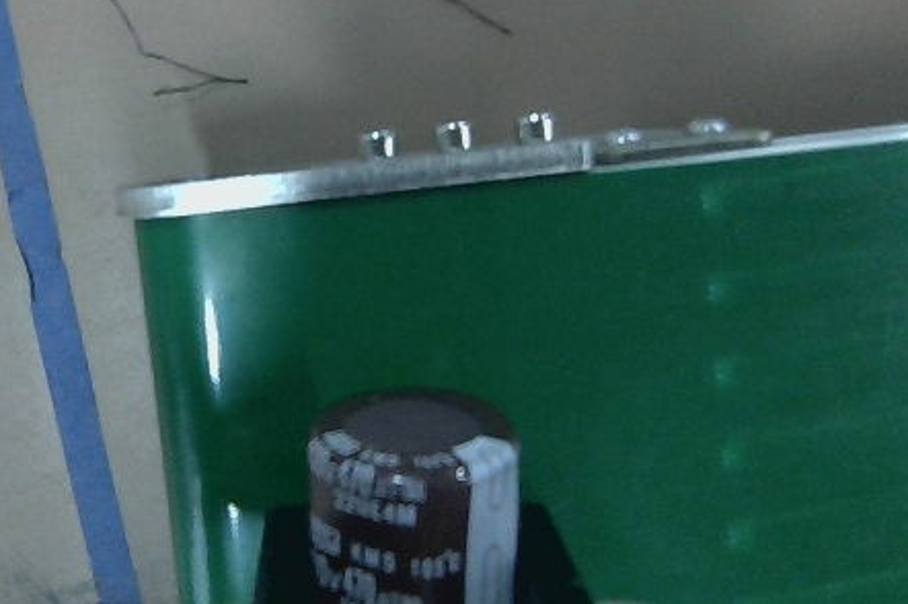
fingertips → the capacitor @ (x=413, y=467) = 38 millimeters.
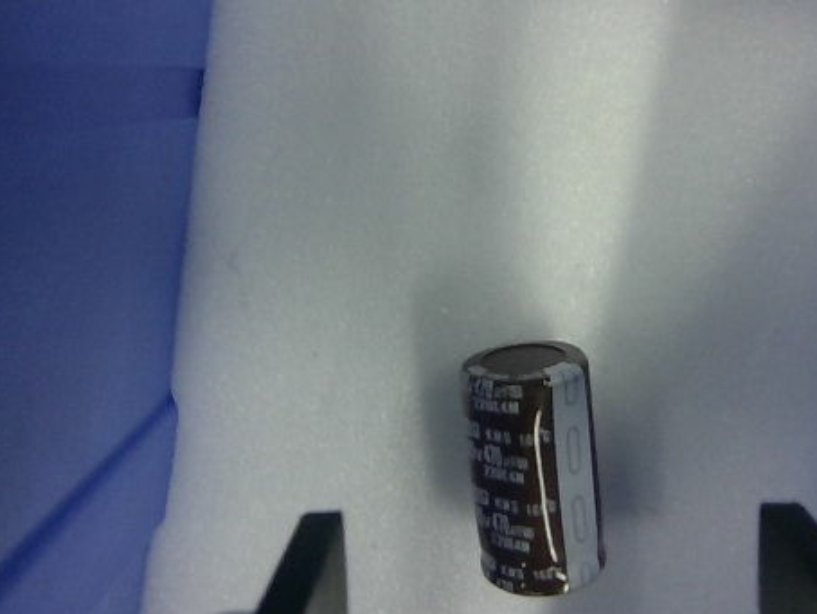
fingertips → the capacitor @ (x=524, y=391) = 43 millimeters.
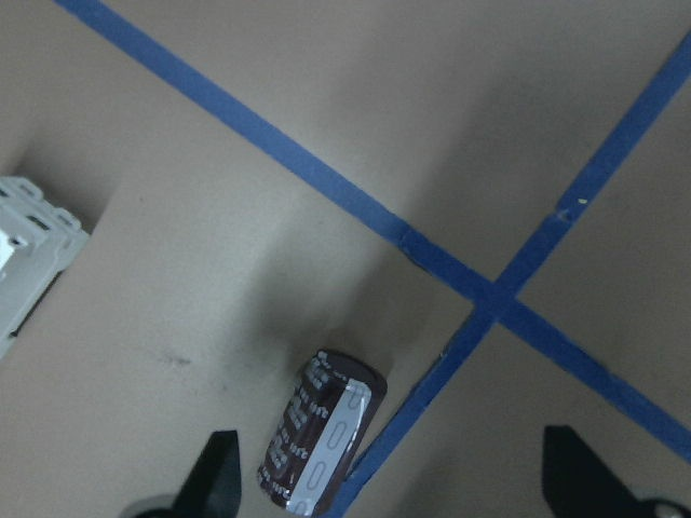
fingertips → the capacitor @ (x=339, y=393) = 25 millimeters.
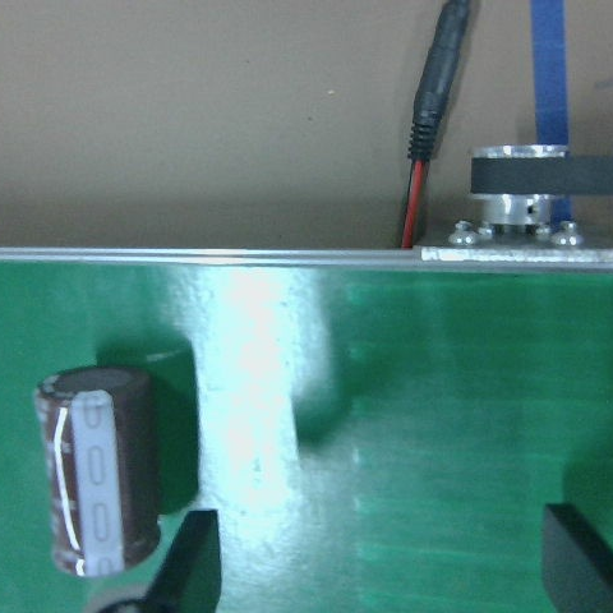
fingertips → the capacitor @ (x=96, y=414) = 81 millimeters.
